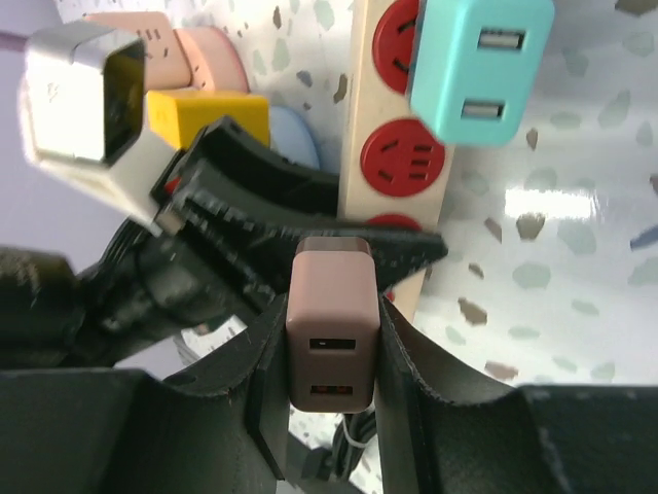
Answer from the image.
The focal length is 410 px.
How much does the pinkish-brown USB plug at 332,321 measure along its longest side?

5.2 centimetres

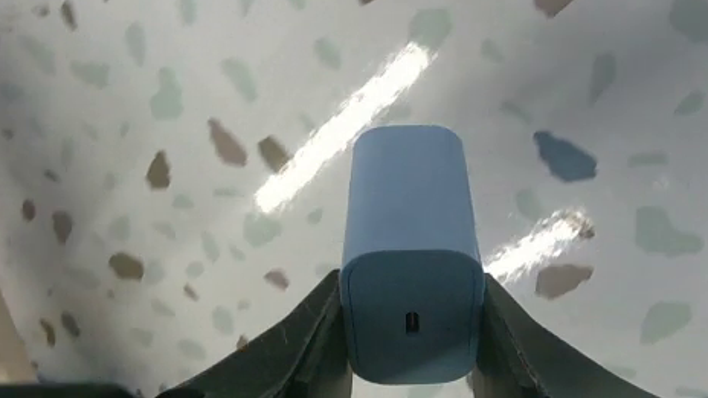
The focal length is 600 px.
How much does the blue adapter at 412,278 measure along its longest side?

5.6 centimetres

